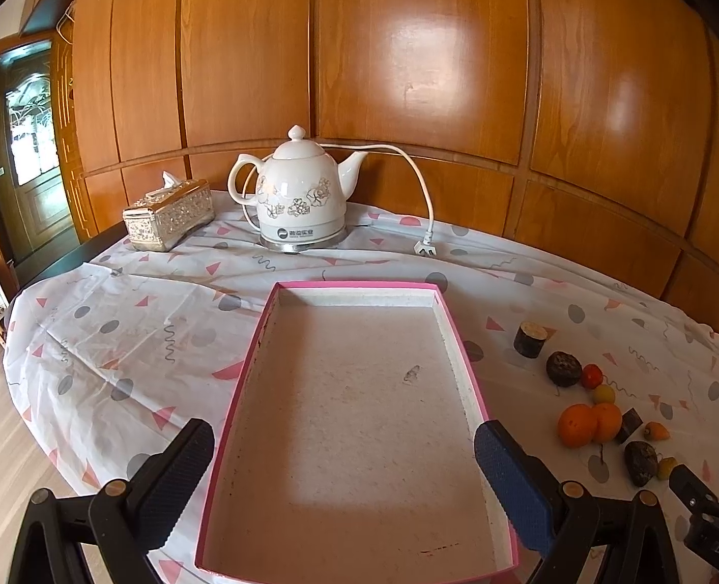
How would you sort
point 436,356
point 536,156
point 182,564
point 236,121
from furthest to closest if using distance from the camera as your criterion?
point 236,121 > point 536,156 > point 436,356 > point 182,564

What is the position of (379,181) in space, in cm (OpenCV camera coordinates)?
(3.9, -20.7, 55.9)

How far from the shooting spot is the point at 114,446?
0.184m

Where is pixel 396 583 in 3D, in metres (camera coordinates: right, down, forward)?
(0.025, 0.171, 0.125)

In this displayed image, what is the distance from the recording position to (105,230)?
0.659 metres

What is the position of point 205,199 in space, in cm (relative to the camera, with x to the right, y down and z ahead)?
(-32.0, -20.4, 58.8)

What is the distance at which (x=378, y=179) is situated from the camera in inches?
21.99

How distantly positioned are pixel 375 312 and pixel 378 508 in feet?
0.717

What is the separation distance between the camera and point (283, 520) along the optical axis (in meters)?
0.159

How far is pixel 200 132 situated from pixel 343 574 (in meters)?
0.841

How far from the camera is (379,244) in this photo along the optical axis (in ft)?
1.685

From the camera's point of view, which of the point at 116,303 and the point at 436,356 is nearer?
the point at 436,356

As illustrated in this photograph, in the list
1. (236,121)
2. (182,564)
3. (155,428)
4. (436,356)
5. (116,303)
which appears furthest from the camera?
(236,121)

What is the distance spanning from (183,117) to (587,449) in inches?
38.19

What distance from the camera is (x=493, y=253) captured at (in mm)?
496

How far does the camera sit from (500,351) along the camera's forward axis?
31.3 cm

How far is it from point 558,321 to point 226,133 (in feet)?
2.430

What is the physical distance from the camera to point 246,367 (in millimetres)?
242

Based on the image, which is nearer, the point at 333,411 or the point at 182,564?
the point at 182,564

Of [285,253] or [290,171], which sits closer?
[290,171]

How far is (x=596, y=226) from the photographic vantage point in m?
0.436

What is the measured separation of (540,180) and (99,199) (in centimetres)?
143.6

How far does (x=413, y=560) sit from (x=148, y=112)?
1050mm
